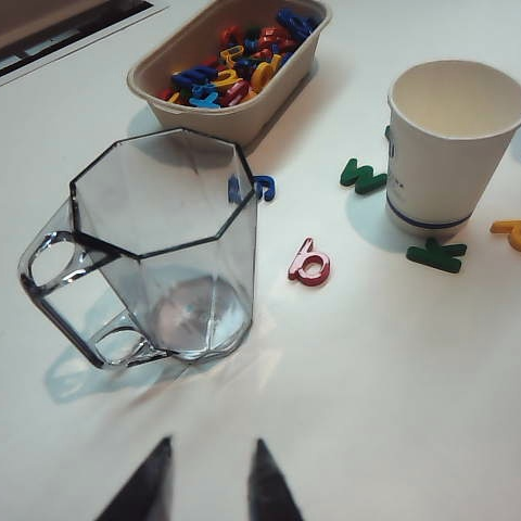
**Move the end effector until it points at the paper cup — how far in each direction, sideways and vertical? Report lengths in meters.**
Right: 0.103 m, then up: 0.012 m.

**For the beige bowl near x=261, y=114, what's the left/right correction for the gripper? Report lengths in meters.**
Right: 0.007 m.

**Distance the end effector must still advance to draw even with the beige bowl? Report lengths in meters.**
0.305 m.

